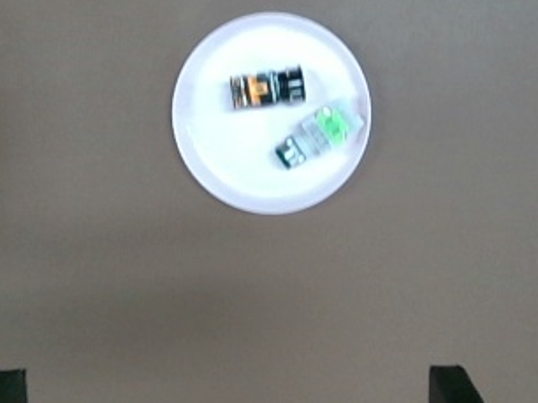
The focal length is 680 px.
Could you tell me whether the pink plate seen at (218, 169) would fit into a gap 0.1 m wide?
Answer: no
